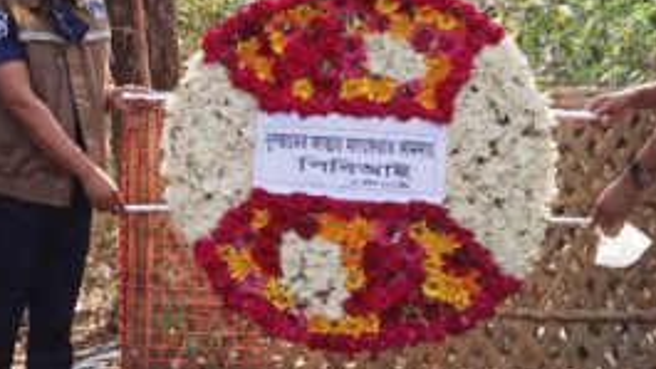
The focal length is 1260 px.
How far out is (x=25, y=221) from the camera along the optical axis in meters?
4.16

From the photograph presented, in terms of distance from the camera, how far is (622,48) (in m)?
9.21

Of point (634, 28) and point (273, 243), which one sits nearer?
point (273, 243)

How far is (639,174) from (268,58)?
1233 mm

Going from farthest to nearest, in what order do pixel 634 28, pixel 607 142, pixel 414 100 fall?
pixel 634 28 → pixel 607 142 → pixel 414 100

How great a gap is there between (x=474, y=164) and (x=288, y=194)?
21.2 inches

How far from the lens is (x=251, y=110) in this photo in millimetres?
3710

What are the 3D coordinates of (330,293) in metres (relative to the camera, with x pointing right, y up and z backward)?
(0.00, -0.32, -3.75)

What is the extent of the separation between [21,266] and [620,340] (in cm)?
219

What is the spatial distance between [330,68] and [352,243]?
0.52m

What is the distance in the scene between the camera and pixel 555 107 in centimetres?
475

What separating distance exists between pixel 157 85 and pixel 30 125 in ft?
6.90

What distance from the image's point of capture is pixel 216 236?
12.3 feet

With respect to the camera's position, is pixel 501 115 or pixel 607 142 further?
pixel 607 142

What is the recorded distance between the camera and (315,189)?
370 centimetres

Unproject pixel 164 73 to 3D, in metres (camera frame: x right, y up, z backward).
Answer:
(-0.80, 0.54, -6.12)

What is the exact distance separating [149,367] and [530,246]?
1.75 m

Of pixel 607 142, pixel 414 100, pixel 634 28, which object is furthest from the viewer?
pixel 634 28

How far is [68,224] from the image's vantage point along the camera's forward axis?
14.1 feet

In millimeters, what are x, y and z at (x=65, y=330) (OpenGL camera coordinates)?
(-919, -514, -4378)

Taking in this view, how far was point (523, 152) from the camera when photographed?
3.72 metres

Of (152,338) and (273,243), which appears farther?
(152,338)

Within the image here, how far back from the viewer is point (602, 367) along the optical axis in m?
4.77
